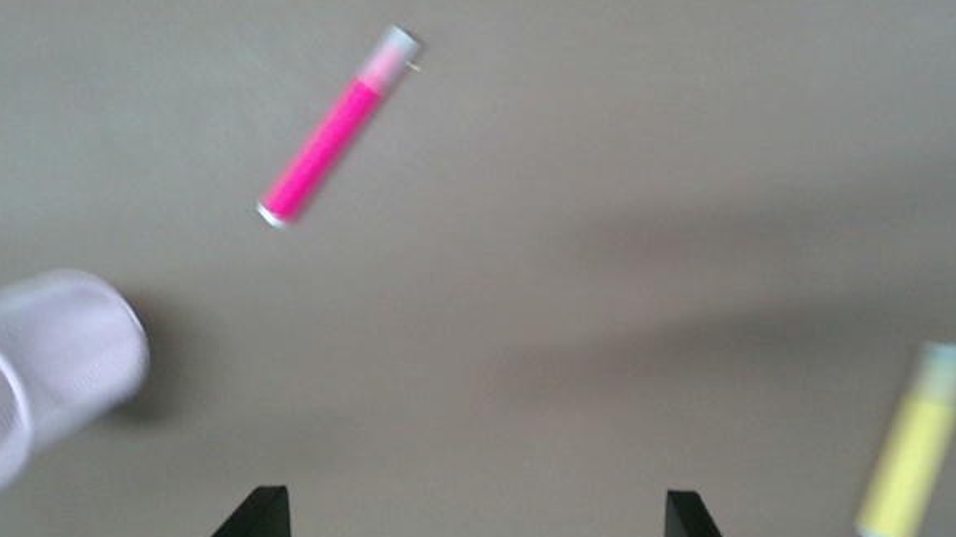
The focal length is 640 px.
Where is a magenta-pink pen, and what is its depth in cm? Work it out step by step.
Pixel: (340, 129)
Edges: (271, 222), (411, 35)
Size in the image = √((411 - 271)² + (222 - 35)²) = 234 px
Physical size ≈ 13.7 cm
Depth = focal length × physical size / size in the image = 640 × 13.7 / 234 = 37.5 cm
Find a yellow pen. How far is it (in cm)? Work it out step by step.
Pixel: (917, 443)
Edges: (887, 432), (945, 453)
Size in the image = √((945 - 887)² + (453 - 432)²) = 62 px
Physical size ≈ 3.8 cm
Depth = focal length × physical size / size in the image = 640 × 3.8 / 62 = 39.2 cm
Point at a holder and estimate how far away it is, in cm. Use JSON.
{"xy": [63, 364], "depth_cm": 33.2}
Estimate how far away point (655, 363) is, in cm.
38.6
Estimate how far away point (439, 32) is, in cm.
35.2
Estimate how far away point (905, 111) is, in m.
0.349
